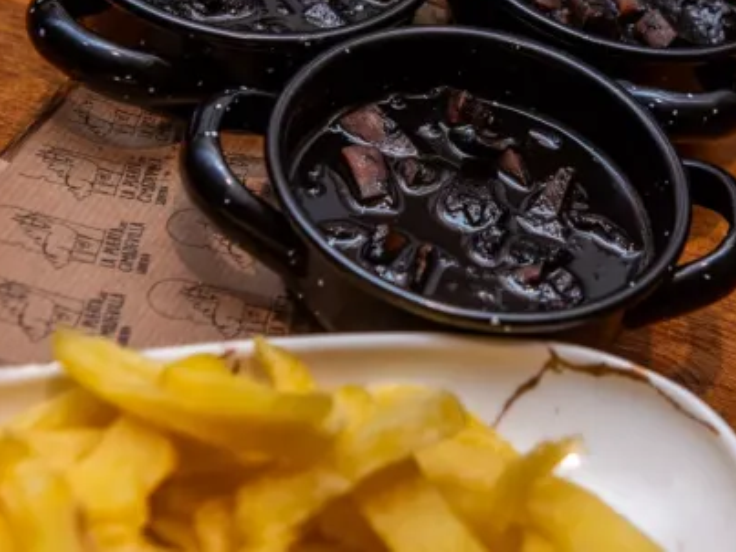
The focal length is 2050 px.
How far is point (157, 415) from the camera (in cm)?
50.3
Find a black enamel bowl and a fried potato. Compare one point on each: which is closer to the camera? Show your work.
Black enamel bowl: pixel (495, 83), depth: about 60.7 cm
Fried potato: pixel (196, 399), depth: about 50.0 cm
Comparison: 50.0 < 60.7
Closer to the camera: fried potato
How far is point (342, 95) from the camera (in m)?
0.592
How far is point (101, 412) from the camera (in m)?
0.516
